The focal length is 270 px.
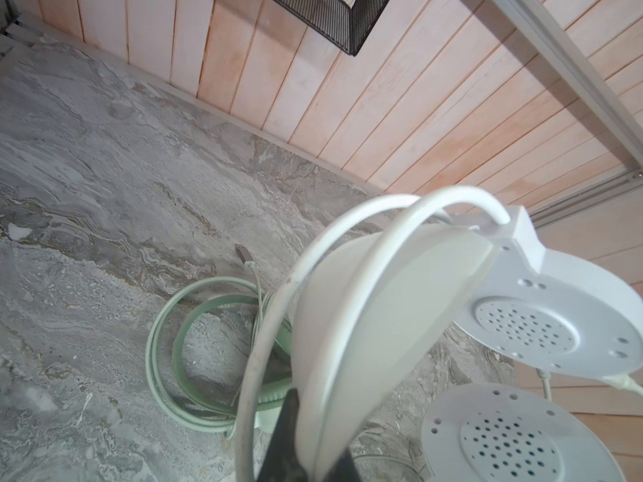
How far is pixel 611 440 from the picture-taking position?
589mm

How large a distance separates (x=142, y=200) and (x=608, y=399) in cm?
98.3

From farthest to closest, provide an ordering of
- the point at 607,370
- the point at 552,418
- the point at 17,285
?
the point at 17,285
the point at 552,418
the point at 607,370

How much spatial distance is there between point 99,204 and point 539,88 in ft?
2.47

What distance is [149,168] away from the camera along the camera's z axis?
16.07 inches

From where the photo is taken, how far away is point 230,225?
44.4cm

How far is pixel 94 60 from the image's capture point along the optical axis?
42.9 cm

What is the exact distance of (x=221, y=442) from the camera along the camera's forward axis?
32.4 centimetres

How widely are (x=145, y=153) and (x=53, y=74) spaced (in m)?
0.16

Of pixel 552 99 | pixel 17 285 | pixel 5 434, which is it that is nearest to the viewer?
pixel 5 434

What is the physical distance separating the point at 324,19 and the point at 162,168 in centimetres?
30.6

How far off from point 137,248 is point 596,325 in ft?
1.46

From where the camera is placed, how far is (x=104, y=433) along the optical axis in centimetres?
27.2

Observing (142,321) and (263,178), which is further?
(263,178)

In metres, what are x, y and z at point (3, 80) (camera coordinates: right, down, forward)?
(-0.435, -0.206, 0.349)

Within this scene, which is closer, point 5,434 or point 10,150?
point 5,434

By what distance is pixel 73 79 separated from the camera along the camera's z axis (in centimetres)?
39.9

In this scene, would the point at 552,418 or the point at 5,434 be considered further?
the point at 5,434

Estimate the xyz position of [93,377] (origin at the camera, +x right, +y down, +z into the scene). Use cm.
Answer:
(-25.6, 14.3, 28.4)

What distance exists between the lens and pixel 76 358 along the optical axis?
0.28 meters

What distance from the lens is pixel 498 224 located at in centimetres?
13.2

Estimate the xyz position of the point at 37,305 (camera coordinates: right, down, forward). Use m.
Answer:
(-0.319, 0.067, 0.282)

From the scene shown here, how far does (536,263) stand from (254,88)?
1.740ft
